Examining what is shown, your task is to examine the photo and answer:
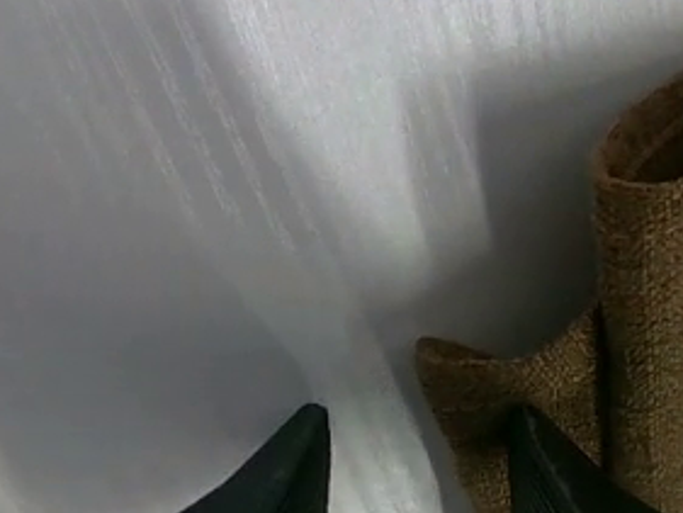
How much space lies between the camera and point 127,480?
0.473 ft

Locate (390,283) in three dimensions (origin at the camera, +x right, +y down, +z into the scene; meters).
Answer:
(0.008, 0.004, 0.149)

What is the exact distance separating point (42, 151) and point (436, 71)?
0.054 m

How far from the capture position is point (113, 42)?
12.2cm

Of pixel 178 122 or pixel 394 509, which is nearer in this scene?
pixel 178 122

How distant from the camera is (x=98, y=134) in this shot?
125mm

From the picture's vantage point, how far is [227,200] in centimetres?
13.4

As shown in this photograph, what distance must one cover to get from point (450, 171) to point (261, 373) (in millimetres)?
42

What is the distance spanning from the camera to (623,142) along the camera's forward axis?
144 millimetres

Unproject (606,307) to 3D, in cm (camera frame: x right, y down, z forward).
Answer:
(4.0, 0.8, 14.1)

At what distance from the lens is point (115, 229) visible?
130mm

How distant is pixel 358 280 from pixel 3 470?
0.057 m

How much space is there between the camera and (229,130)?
0.131m

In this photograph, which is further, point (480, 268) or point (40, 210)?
point (480, 268)

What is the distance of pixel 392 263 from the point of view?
14.7cm

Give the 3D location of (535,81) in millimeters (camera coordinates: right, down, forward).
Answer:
(30, -26, 145)

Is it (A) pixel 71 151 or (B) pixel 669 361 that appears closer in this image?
(A) pixel 71 151

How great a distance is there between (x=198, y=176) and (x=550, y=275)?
6.3 centimetres

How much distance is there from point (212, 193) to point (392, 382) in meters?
0.045

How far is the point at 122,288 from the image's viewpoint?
0.133 metres

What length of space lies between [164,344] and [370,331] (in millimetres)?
32
